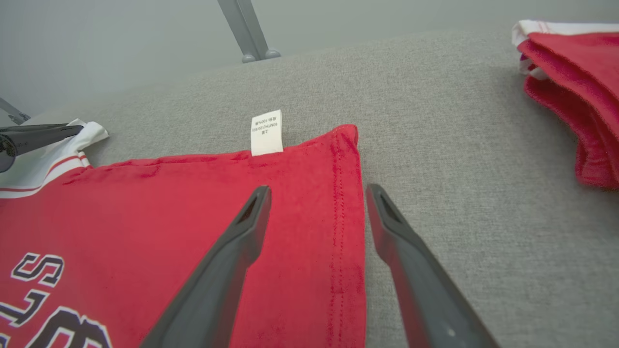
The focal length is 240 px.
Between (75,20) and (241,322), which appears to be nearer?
(241,322)

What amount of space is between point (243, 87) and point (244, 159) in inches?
4.83

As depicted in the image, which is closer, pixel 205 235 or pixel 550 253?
pixel 550 253

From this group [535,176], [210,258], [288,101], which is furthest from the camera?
[288,101]

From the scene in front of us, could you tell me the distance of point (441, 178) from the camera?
0.492 feet

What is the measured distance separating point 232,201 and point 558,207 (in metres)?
0.198

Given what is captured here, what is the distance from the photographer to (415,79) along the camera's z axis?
0.212 meters

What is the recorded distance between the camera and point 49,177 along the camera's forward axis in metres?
0.230

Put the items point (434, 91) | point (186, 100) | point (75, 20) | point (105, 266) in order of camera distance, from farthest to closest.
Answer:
point (75, 20)
point (186, 100)
point (434, 91)
point (105, 266)

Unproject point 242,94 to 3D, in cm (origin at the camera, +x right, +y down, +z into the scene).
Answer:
(-7.2, -8.5, 25.9)

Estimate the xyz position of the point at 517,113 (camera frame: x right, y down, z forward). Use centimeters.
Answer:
(15.0, -4.3, 16.5)

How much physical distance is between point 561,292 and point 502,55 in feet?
0.659

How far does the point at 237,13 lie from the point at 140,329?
1.997ft

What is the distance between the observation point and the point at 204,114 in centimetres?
25.1

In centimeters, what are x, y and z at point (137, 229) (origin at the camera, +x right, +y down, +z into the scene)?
(-13.0, 4.3, 17.7)

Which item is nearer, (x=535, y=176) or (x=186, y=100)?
(x=535, y=176)

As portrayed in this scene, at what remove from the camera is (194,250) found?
157 millimetres

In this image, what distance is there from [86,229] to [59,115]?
12.52 inches

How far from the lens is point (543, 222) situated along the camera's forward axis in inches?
4.84

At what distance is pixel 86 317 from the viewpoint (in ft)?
0.486

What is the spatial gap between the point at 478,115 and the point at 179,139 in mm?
260

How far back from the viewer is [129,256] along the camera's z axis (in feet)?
0.543

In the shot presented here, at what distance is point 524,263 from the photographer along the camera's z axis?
0.115 metres
